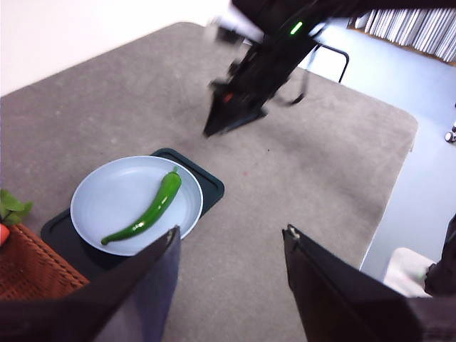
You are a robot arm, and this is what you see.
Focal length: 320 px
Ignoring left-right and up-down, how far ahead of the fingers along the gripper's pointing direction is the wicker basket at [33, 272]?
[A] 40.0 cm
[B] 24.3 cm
[B]
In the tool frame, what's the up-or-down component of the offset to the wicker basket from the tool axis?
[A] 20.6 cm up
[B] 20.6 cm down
[B]
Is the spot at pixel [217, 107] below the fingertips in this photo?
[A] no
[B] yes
[A]
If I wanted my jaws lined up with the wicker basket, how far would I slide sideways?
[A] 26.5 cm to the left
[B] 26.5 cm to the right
[A]
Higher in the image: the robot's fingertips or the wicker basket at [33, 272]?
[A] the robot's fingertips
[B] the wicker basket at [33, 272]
[A]
